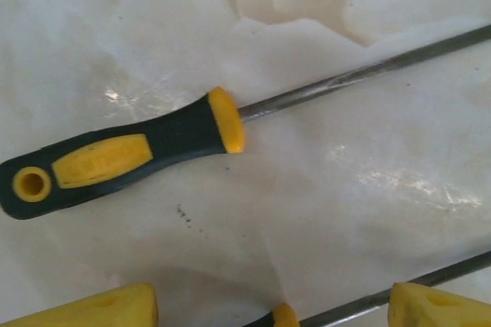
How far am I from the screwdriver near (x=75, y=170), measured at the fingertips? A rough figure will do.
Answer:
Around 6 cm to the screwdriver near (x=75, y=170).
